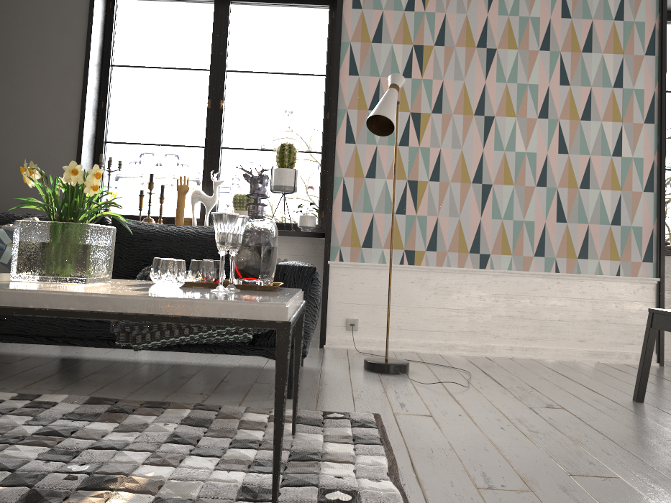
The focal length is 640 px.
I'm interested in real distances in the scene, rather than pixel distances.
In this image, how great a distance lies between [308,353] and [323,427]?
1.77 m

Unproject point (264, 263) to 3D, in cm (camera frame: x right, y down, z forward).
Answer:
(-23, 4, 203)

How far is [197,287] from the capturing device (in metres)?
1.96

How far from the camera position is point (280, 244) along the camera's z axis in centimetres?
475

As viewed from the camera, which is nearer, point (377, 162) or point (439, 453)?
point (439, 453)

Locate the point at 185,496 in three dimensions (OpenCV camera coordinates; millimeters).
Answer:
(-368, 602, 1608)

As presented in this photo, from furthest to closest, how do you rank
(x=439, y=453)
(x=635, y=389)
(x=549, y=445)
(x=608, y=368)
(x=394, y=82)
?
(x=608, y=368), (x=394, y=82), (x=635, y=389), (x=549, y=445), (x=439, y=453)

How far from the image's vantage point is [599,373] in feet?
13.1

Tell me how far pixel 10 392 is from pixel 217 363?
3.96 ft

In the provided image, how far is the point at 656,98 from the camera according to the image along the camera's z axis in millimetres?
4482

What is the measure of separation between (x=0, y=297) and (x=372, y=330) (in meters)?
3.16

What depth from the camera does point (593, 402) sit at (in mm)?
3090

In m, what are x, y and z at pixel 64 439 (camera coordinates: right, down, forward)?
(-0.84, 0.58, 2.01)

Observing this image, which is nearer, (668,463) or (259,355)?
(668,463)

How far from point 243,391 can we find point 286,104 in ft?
111

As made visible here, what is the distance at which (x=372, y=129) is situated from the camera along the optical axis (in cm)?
351

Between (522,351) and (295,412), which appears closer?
(295,412)

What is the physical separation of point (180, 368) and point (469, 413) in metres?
1.51

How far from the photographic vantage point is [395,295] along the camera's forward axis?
4.46 metres

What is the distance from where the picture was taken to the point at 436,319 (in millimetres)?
4464

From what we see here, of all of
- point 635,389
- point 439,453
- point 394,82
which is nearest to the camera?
point 439,453

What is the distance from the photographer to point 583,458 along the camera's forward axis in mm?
2189

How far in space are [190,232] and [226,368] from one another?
2.48 ft
